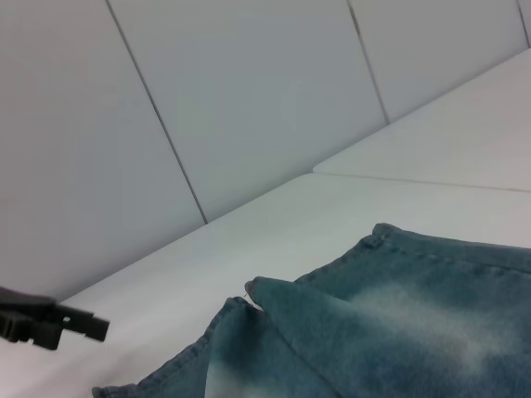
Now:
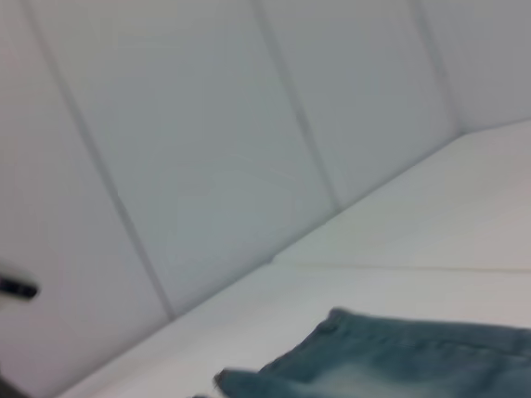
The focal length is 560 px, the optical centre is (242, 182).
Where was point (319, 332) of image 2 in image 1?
[362, 247]
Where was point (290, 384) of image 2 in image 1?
[329, 299]
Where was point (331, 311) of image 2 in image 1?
[377, 226]
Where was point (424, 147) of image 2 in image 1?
[489, 59]
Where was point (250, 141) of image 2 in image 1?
[298, 40]
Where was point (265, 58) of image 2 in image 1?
out of view
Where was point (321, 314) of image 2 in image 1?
[365, 230]
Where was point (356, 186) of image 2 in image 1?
[409, 98]
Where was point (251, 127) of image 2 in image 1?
[300, 24]
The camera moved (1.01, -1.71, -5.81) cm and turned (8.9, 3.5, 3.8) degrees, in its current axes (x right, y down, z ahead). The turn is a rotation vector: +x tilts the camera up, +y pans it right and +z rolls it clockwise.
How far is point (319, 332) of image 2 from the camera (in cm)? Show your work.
Match in image 1: (362, 247)
Lens distortion: small
Without the rotation = (362, 247) rotated by (-8.9, -3.5, -3.8) degrees = (337, 329)
Shift in x = 337 - 319 = 18 px
Pixels from centre = 337 - 242 = 95 px
Depth = (focal length * move right - pixels from centre * move ahead) / shift = (560 * 1.01 - 95 * (-5.81)) / 18 = (565.6 - (-551.95)) / 18 = 1117.55 / 18 = 62.1 cm
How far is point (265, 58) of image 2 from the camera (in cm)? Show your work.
Match in image 1: out of view, so can't triangulate
Depth by eye ≈ 103.8 cm
